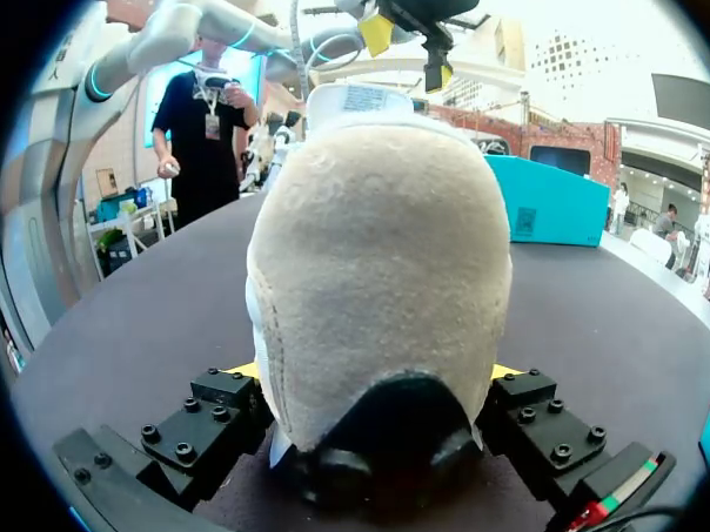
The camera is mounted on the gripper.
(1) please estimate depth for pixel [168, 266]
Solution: Approximately 0.278 m
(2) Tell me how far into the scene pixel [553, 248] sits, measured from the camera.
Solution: Approximately 0.330 m
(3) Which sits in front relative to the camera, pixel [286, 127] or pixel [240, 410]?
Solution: Pixel [240, 410]
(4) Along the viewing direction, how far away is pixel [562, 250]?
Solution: Approximately 0.322 m
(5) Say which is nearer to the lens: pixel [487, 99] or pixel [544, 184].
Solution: Pixel [544, 184]
